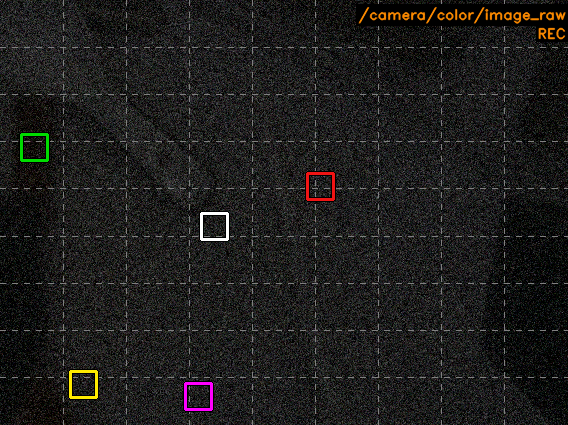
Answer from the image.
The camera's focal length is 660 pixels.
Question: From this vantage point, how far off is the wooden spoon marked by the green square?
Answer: 24 centimetres

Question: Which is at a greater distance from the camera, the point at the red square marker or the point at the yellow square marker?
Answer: the point at the red square marker

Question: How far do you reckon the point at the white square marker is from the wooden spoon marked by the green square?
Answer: 8 centimetres

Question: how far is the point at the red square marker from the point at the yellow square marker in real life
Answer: 10 centimetres

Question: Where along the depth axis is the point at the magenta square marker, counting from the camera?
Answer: 20 centimetres

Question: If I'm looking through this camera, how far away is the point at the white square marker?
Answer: 23 centimetres

